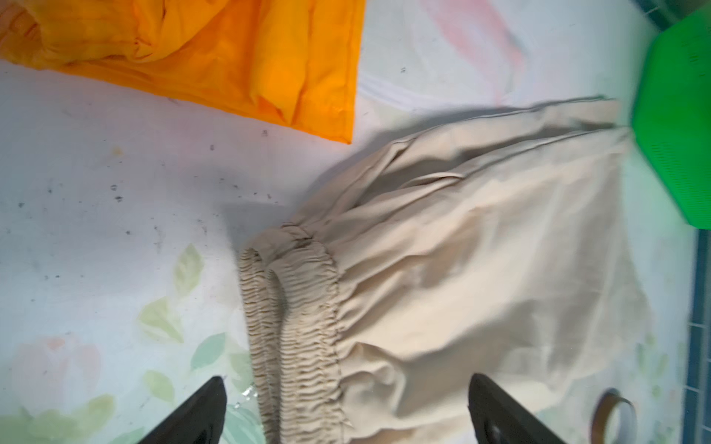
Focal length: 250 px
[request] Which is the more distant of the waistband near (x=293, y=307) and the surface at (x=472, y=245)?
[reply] the surface at (x=472, y=245)
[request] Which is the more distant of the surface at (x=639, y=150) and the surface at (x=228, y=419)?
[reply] the surface at (x=639, y=150)
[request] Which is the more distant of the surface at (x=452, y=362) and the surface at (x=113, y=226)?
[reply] the surface at (x=452, y=362)
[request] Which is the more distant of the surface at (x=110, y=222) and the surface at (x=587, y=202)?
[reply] the surface at (x=587, y=202)
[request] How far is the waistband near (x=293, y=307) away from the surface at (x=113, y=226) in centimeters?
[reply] around 11.6 centimetres
